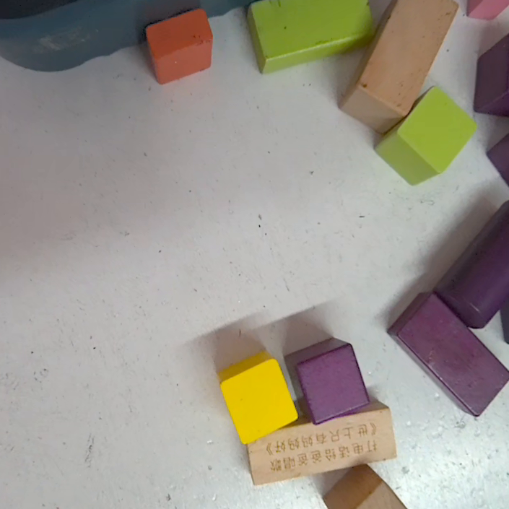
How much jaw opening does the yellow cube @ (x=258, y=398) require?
30 mm.
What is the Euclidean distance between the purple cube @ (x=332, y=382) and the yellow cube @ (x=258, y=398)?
35 mm.
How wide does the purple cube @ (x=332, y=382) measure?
30 mm.
